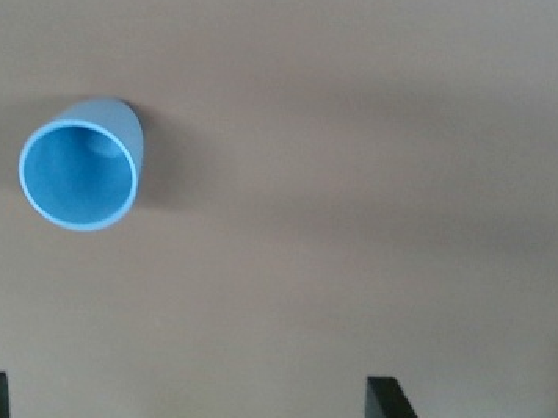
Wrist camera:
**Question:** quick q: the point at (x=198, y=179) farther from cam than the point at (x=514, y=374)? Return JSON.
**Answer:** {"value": false}

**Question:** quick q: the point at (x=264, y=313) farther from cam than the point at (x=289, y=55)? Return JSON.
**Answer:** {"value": true}

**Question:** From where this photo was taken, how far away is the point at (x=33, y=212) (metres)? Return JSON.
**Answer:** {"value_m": 0.515}

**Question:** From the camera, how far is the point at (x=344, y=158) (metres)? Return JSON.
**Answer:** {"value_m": 0.515}

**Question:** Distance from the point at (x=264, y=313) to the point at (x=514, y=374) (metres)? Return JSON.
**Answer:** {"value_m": 0.261}

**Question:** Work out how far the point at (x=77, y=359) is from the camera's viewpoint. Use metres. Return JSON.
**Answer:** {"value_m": 0.586}

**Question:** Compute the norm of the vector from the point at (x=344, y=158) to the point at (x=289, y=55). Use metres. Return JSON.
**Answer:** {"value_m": 0.100}

